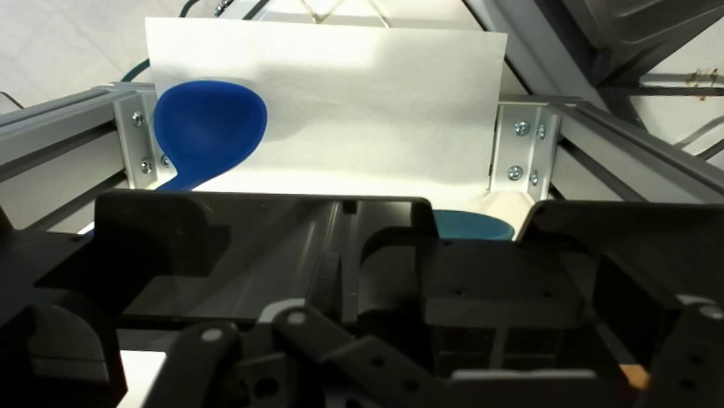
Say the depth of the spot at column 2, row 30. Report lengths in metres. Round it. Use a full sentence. The estimated depth of the spot at column 2, row 30 from the camera is 1.42 metres.
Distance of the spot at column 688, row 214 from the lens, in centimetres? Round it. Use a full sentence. The spot at column 688, row 214 appears at a camera distance of 19 centimetres.
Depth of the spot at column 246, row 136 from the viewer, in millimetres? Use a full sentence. In camera coordinates, the spot at column 246, row 136 has a depth of 378 millimetres.
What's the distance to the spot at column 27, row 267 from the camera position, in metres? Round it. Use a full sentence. The camera sees the spot at column 27, row 267 at a depth of 0.18 metres.
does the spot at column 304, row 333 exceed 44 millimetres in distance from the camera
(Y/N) Y
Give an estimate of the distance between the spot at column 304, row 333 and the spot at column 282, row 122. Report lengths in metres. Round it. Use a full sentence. The distance from the spot at column 304, row 333 to the spot at column 282, row 122 is 0.32 metres.
